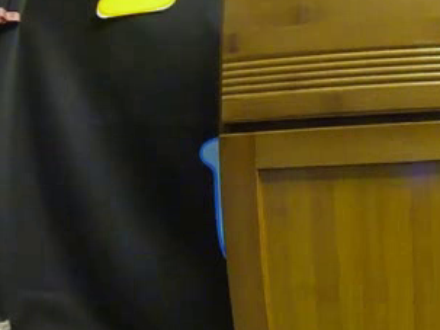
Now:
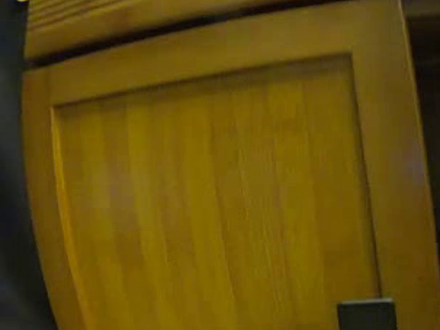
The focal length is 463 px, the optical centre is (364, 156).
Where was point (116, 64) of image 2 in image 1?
[327, 143]
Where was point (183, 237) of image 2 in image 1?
[379, 284]
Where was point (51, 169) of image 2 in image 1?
[252, 224]
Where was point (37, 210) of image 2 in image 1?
[231, 257]
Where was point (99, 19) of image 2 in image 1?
[306, 99]
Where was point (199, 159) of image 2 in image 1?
[401, 226]
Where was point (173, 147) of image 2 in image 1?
[378, 216]
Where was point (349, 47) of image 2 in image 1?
out of view
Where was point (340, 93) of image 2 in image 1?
out of view
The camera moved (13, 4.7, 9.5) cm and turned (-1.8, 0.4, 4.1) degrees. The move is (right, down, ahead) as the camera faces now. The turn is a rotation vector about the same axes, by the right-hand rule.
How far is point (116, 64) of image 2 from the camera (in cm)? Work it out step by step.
Same point in image 1: (327, 143)
Lens distortion: too large to triangulate
Depth by eye ≈ 27.1 cm
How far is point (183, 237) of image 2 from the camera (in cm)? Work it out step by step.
Same point in image 1: (379, 284)
Lens distortion: too large to triangulate
Depth by eye ≈ 27.1 cm
